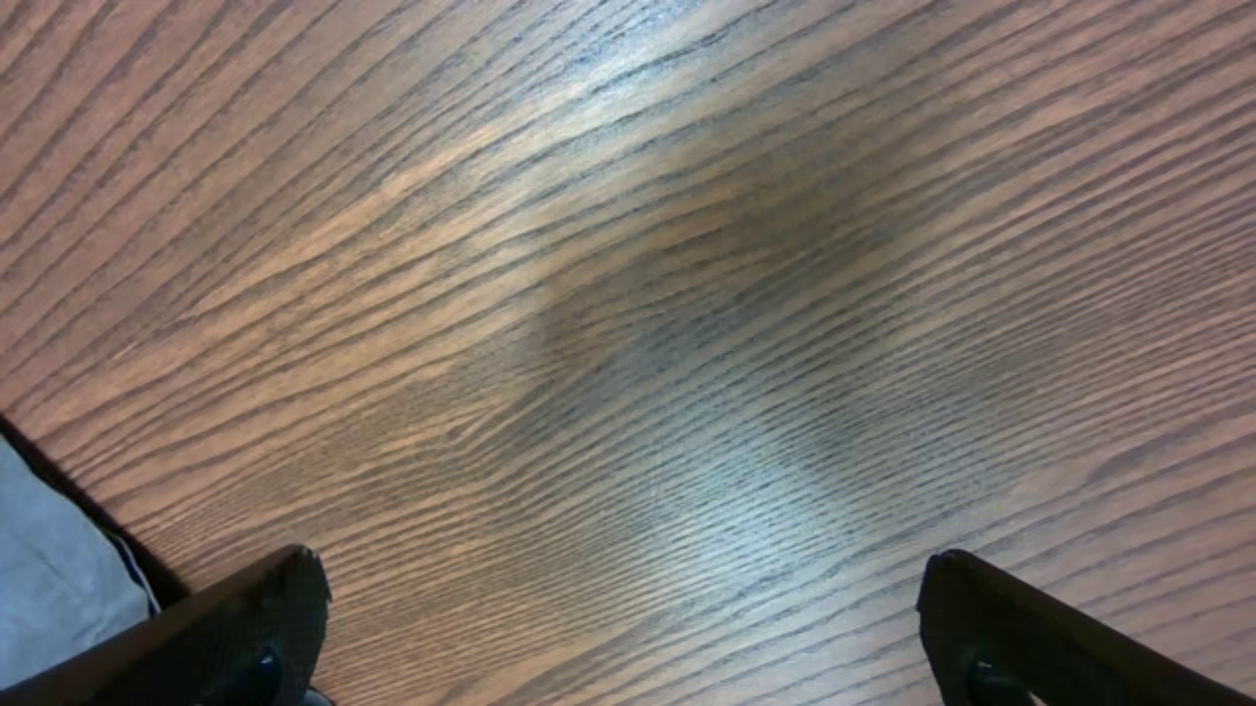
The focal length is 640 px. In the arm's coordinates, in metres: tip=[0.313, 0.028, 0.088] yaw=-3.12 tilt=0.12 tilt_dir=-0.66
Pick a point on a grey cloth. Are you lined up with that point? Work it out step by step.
Grey cloth: pixel (71, 597)
Where the gripper would land: (655, 355)
Gap right in the picture: about -0.230 m
Gap up in the picture: about -0.115 m
Picture right, in the arm's axes = (cos(yaw), sin(yaw)) = (cos(-3.12), sin(-3.12)) = (-1.000, -0.022)
Picture up, in the arm's axes = (-sin(yaw), cos(yaw)) = (0.022, -1.000)
Move = gap right * picture right + gap up * picture up = -0.230 * (-1.000, -0.022) + (-0.115) * (0.022, -1.000) = (0.227, 0.120) m
New position = tip + move = (0.313, 0.028) + (0.227, 0.120) = (0.540, 0.148) m
Length of the move = sqrt(0.227^2 + 0.120^2) = 0.257 m
Lined up (within 0.02 m)? 0.257 >= 0.02, so no
